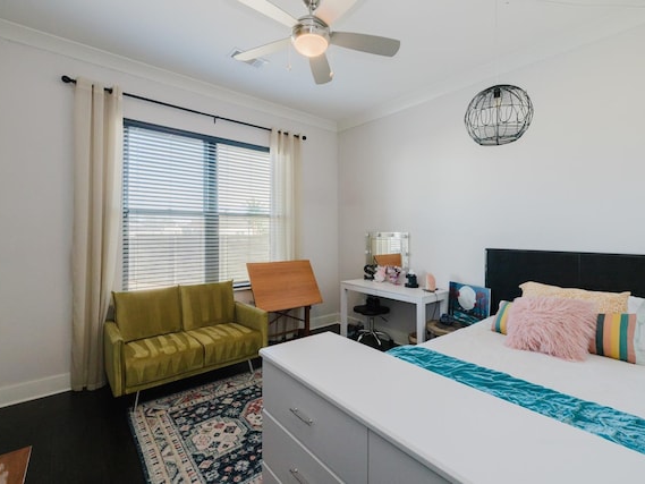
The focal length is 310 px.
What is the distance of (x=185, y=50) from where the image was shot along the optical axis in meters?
2.63

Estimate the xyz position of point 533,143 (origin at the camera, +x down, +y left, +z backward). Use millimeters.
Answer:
(-826, -1770, -2568)

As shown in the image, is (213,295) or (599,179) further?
(213,295)

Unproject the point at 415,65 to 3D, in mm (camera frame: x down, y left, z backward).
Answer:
(-1613, -852, -2815)

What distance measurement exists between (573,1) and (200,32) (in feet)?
8.52

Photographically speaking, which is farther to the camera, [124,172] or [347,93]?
[347,93]

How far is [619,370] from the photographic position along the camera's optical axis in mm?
1562

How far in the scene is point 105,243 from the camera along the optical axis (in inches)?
105

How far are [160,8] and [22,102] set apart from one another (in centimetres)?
134

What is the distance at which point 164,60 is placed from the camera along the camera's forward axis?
9.20ft

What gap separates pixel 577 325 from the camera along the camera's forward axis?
69.6 inches

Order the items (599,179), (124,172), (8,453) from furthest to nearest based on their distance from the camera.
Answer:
(124,172), (599,179), (8,453)

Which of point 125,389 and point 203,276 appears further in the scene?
point 203,276

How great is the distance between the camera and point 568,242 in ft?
7.81

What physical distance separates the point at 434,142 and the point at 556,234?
4.81 ft

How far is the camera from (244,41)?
2.48 meters

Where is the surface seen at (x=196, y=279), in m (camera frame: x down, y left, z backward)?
(0.39, 1.31, -3.28)

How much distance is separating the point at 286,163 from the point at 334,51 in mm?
1459

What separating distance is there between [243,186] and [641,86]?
3.47 m

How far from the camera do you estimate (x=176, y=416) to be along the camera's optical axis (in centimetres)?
222

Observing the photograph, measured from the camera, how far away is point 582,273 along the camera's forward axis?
2261 mm

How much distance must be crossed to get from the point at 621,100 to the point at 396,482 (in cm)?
284

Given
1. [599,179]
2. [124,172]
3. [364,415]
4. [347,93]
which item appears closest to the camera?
[364,415]
